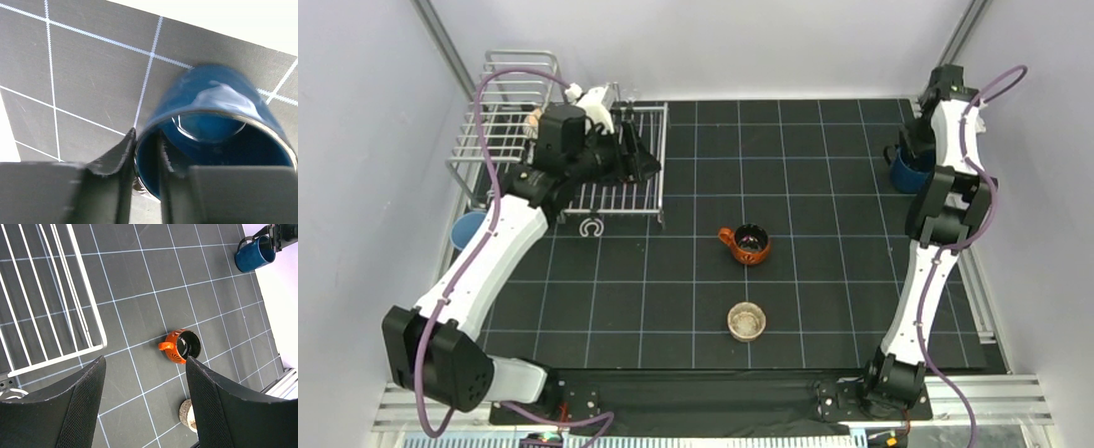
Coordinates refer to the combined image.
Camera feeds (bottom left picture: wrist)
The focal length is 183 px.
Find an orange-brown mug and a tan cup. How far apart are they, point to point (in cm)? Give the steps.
Orange-brown mug: pixel (181, 347), depth ≈ 44.7 cm
Tan cup: pixel (187, 414), depth ≈ 41.9 cm
Gap in the image plane ≈ 15.5 cm
Depth gap = 44.7 - 41.9 = 2.8 cm
Distance = √(gap in the image plane² + depth gap²) = √(15.5² + 2.8²) = 15.8 cm
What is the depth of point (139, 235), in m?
0.449
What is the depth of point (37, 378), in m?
0.320
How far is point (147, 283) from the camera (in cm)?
44.6
